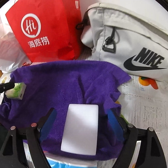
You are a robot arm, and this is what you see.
Say which is more distant from the camera: the point at 40,78 or the point at 63,141. the point at 40,78
please estimate depth for the white sponge at 81,130
A rough figure will do. 10 cm
When you look at this picture and think about how far things are from the camera, which would you say is nearer, the point at 62,104 or the point at 84,145? the point at 84,145
Using depth, how far is the point at 62,104 from the point at 109,142? A rough figure will do. 13 cm
Estimate how far from the lens the point at 109,142 is. A rough figure will do. 10 cm
